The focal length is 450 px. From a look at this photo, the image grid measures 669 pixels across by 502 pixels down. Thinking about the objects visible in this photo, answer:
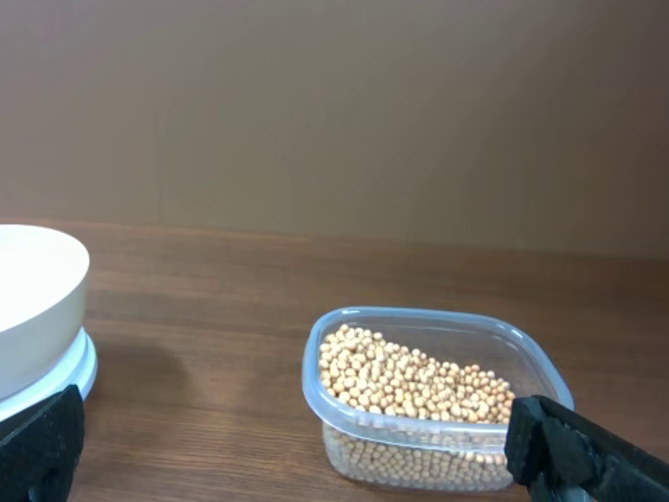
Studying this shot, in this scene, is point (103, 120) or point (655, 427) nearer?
point (655, 427)

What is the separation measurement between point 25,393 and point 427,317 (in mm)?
277

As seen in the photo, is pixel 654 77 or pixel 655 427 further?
pixel 654 77

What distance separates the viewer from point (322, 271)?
548mm

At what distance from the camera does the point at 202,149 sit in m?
0.581

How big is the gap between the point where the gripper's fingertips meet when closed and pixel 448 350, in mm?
272

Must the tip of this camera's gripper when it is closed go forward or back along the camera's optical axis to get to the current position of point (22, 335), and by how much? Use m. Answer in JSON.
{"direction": "forward", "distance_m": 0.154}

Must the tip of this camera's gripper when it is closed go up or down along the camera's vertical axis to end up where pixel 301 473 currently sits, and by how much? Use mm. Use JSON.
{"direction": "down", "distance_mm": 111}

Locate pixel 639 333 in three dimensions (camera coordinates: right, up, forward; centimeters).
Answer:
(31.1, -8.5, 48.2)

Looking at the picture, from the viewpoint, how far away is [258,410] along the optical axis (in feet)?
1.108

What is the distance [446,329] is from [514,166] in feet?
1.121

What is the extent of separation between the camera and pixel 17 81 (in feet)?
1.762

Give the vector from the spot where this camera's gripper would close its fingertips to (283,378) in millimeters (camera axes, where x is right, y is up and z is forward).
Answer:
(-36, -71, 278)

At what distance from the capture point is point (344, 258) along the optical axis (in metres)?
0.580

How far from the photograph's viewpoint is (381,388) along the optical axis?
28.5 centimetres

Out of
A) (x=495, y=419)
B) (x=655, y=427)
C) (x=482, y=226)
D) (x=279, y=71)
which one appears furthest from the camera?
(x=482, y=226)

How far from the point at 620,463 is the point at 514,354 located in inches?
10.83

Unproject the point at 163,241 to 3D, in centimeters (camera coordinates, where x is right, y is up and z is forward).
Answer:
(-22.6, 1.2, 58.3)

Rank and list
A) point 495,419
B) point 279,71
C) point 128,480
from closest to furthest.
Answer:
point 128,480 < point 495,419 < point 279,71

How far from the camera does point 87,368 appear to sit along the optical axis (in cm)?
32.3

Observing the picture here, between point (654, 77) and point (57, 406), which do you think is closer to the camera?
point (57, 406)

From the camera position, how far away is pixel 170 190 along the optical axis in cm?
60.4

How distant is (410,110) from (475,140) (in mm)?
93

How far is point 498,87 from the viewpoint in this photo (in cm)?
55.5

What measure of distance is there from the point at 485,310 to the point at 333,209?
0.781 ft

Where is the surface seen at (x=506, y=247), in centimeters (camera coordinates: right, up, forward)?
(24.0, 0.5, 65.1)

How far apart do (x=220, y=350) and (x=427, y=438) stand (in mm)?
214
